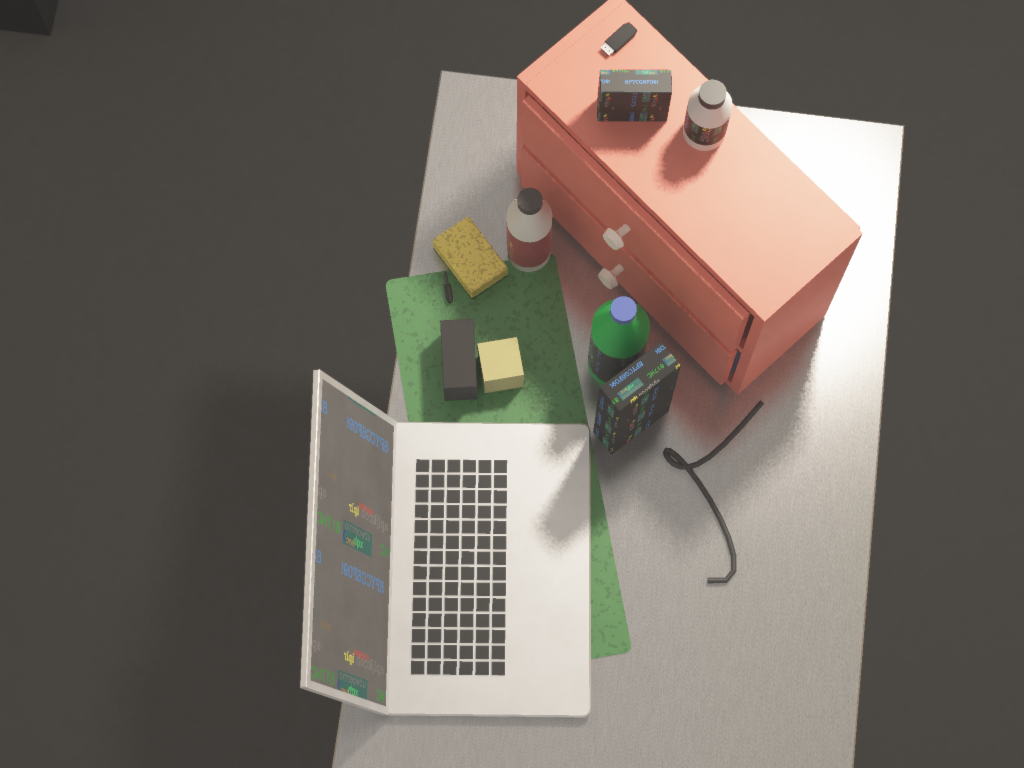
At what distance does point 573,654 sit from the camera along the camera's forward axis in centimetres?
236.6

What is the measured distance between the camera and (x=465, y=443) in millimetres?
2443

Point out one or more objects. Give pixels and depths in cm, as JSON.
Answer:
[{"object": "bottle", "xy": [529, 231], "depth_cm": 240.2}, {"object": "plug", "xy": [619, 39], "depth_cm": 230.4}]

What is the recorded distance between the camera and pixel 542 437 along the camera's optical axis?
2446mm

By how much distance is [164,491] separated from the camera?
130.40 inches

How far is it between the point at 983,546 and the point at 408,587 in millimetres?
1270

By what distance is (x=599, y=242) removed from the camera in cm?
245.0

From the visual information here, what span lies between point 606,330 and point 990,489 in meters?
1.220

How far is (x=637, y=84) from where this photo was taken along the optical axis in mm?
2213

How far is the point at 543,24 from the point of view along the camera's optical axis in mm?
3570

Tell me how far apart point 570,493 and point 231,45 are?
1.466 metres

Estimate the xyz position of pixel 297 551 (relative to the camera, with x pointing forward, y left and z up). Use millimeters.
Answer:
(3282, 353, -275)

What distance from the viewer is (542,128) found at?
91.31 inches

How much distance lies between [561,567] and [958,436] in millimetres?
1176

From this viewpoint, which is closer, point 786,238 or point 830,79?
point 786,238

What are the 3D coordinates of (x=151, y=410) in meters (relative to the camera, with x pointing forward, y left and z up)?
(3.354, 0.606, -0.045)

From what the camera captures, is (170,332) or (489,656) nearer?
(489,656)

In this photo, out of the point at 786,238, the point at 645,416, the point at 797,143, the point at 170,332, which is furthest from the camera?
the point at 170,332
